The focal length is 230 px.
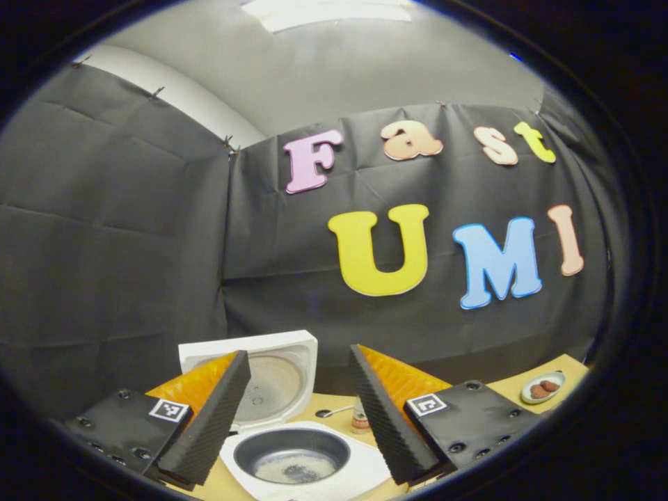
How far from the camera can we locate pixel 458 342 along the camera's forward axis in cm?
63.0

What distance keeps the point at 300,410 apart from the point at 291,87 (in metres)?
2.78

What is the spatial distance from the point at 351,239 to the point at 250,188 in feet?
2.06

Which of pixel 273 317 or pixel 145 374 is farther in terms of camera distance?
pixel 273 317

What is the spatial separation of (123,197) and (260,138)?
2599 mm

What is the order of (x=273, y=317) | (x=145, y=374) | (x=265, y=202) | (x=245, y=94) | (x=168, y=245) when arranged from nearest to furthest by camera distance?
1. (x=145, y=374)
2. (x=168, y=245)
3. (x=273, y=317)
4. (x=265, y=202)
5. (x=245, y=94)

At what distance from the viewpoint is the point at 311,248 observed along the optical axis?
2.797 feet

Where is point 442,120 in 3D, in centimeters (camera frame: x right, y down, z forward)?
(54.6, -67.5, 78.3)

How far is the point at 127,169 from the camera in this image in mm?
476

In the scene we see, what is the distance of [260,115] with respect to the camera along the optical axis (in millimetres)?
2197

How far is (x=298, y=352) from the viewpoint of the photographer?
14.71 inches

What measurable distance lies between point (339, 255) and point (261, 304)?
0.40 m

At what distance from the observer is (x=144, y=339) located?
47.7 centimetres

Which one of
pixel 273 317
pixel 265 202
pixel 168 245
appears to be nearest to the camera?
pixel 168 245

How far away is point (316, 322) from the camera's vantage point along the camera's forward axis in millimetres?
789

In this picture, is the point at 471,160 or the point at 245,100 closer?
the point at 471,160

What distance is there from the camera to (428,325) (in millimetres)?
676

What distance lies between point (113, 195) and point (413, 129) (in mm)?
1224

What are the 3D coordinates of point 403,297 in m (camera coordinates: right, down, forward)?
(0.241, 0.179, 0.722)

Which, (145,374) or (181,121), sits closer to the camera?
(145,374)

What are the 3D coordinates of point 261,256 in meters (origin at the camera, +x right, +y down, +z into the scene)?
(-0.304, 0.028, 0.905)

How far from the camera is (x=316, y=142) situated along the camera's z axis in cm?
98.0

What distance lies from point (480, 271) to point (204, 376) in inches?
31.71
